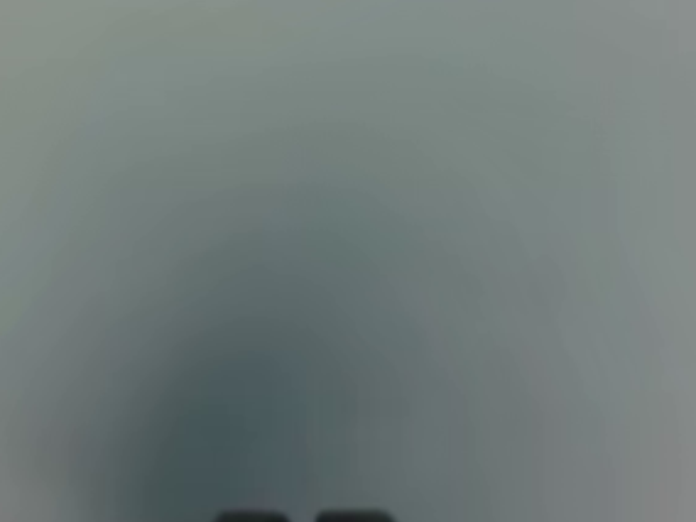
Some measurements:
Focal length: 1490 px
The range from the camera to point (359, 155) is 12.3 in.
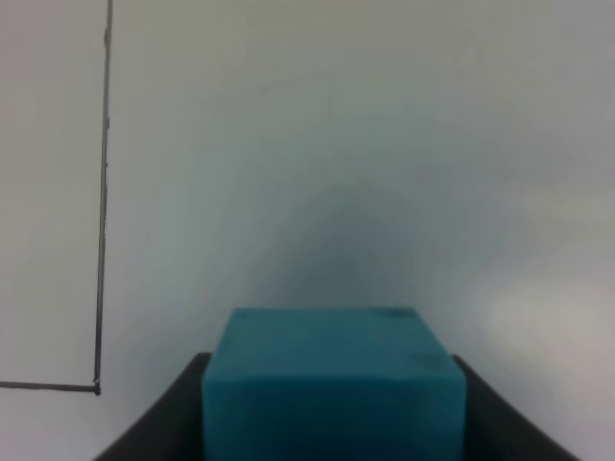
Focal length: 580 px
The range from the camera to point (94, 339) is 10.5 in.
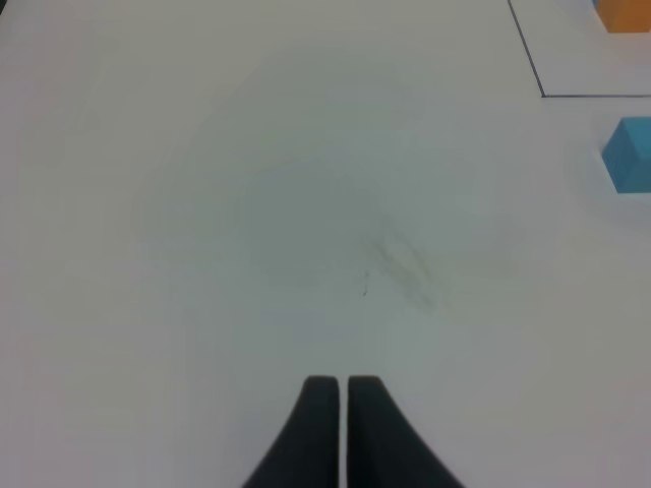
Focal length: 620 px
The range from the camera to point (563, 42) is 22.0 in.
